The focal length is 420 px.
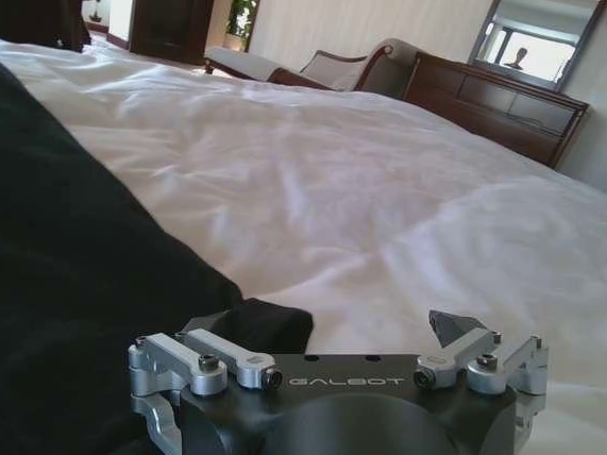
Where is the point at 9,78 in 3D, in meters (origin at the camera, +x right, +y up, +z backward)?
(-0.269, 0.137, -0.380)

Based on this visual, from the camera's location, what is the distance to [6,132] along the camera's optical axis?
309mm

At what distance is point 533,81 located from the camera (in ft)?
9.41

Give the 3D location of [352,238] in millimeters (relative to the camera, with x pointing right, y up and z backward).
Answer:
(46, -11, -391)

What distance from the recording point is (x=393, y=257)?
378 mm

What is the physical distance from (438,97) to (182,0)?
3278mm

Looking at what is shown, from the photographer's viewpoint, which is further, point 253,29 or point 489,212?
point 253,29

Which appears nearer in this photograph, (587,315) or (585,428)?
(585,428)

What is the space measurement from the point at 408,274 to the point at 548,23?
321.5cm

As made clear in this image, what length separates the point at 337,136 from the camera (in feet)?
2.28

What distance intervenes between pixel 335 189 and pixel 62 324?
326 mm

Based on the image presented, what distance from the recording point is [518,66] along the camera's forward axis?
2.91m

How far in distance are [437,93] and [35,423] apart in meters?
3.06

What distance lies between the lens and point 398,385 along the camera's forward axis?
12.2 centimetres

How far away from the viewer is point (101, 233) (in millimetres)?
256

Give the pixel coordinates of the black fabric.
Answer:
[71, 316]

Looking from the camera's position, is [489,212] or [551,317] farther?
[489,212]

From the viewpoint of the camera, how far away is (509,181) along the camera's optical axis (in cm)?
77.6
